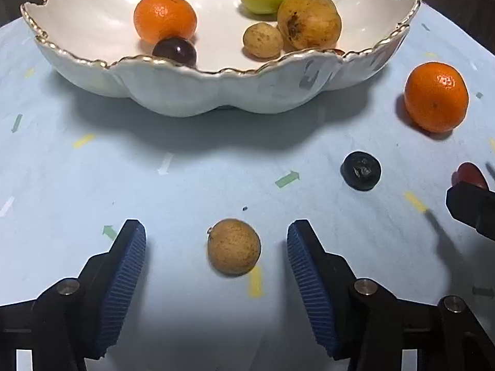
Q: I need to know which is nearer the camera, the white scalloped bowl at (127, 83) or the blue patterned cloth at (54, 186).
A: the white scalloped bowl
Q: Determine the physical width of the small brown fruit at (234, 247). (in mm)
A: ~22 millimetres
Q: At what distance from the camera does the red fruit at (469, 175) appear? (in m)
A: ~0.134 metres
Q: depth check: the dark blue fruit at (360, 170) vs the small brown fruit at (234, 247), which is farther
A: the dark blue fruit
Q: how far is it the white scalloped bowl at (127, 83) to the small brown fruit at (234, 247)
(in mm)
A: ~79 millimetres
